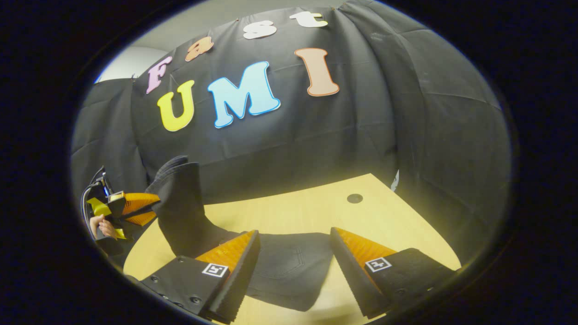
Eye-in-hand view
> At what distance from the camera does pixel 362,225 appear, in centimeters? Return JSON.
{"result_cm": 31.9}
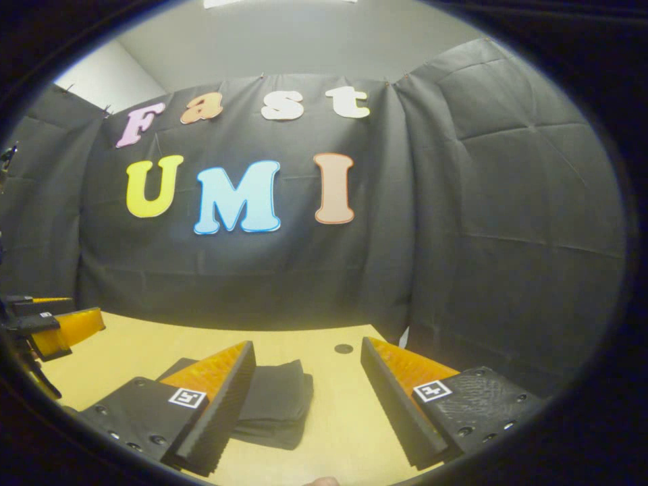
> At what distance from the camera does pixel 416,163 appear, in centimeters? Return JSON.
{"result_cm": 83.9}
